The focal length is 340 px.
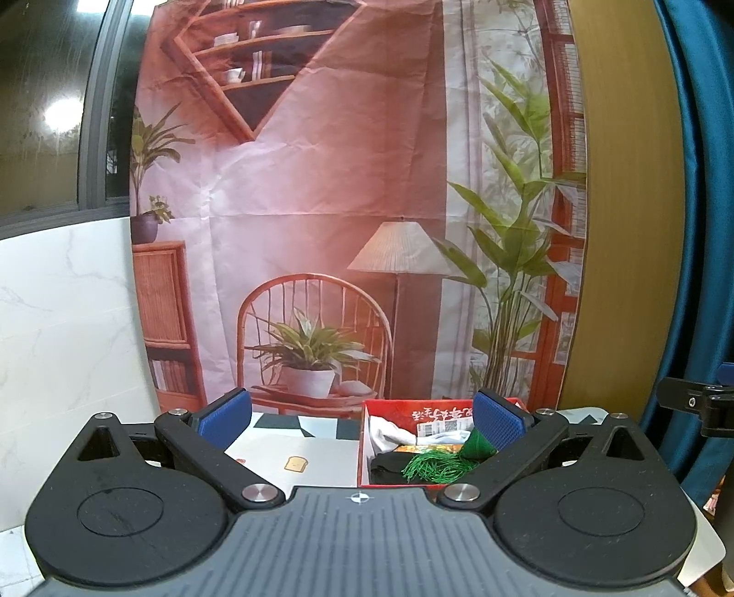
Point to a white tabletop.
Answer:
[275, 452]

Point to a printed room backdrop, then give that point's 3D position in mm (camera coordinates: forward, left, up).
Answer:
(320, 183), at (762, 95, 289)

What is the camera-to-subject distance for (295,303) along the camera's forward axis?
845 mm

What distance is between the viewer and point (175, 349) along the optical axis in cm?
90.3

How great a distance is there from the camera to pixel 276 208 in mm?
784

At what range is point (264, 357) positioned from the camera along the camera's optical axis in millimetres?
893

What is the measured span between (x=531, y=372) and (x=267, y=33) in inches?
45.52

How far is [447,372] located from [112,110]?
5.083 feet

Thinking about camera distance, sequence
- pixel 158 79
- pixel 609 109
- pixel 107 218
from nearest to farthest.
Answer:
pixel 609 109, pixel 158 79, pixel 107 218

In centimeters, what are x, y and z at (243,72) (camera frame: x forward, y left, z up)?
(68.5, 30.3, 60.0)

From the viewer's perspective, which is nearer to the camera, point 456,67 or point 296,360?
point 456,67

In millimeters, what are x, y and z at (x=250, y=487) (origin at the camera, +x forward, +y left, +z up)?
(60, 23, -37)

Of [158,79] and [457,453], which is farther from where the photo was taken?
[158,79]

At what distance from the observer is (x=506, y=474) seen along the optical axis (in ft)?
0.21

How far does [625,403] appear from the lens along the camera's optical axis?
0.74m

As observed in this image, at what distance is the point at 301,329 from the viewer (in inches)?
33.96

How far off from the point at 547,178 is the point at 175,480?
0.90m

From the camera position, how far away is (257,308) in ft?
2.81

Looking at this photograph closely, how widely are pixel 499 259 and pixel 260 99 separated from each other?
0.71 meters
